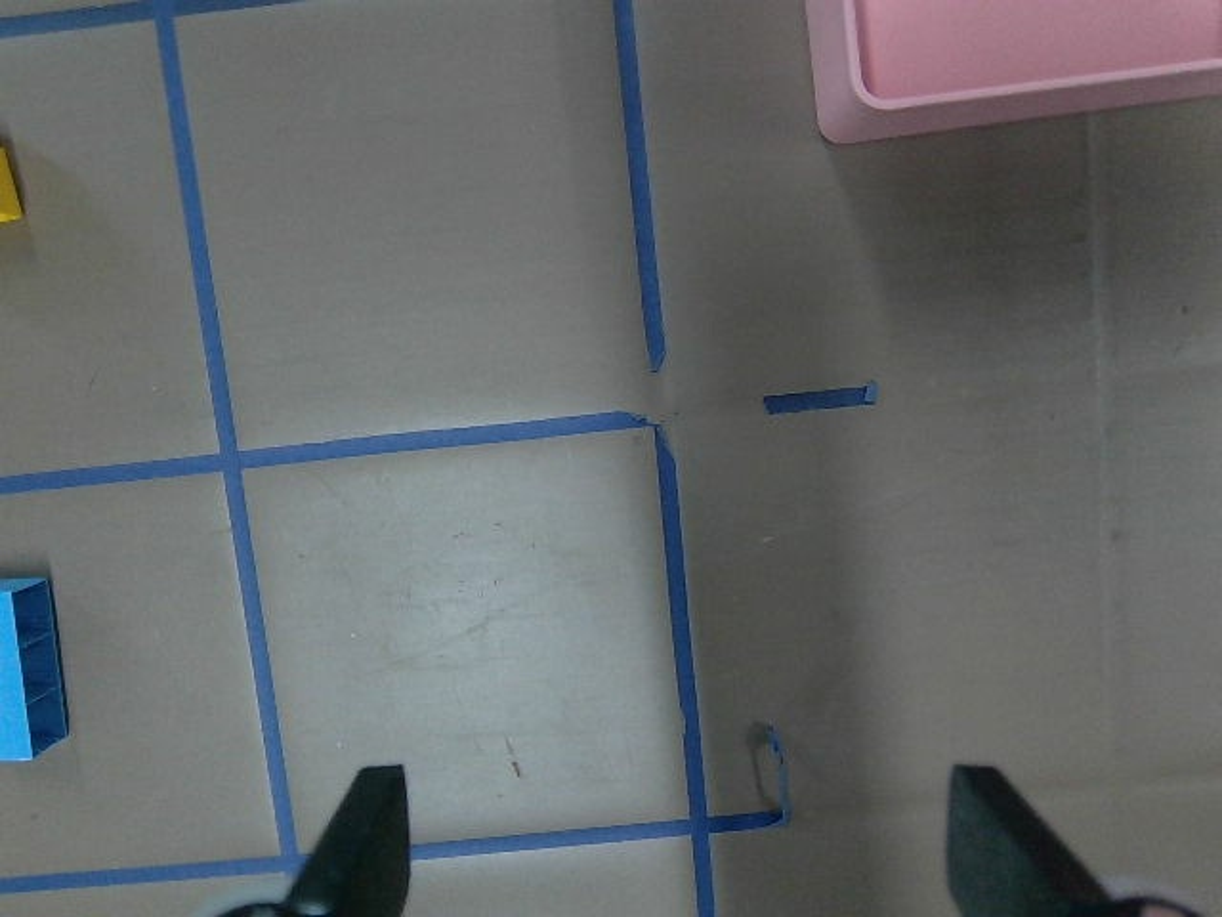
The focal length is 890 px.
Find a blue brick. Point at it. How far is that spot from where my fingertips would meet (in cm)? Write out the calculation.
Where the fingertips would meet: pixel (684, 779), depth ≈ 16.0 cm
Blue brick: pixel (31, 669), depth ≈ 48.4 cm
Ahead = object depth - fingertip depth = 48.4 - 16.0 = 32.4 cm
Right of the fingertips ≈ -33.3 cm
Down from the fingertips ≈ 5.6 cm
Straight-line distance = sqrt(ahead^2 + right^2 + down^2) = sqrt(32.4^2 + (-33.3)^2 + 5.6^2) = 46.8 cm
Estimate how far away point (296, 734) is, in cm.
51.1
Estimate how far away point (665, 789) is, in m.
0.51
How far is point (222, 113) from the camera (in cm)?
47.0
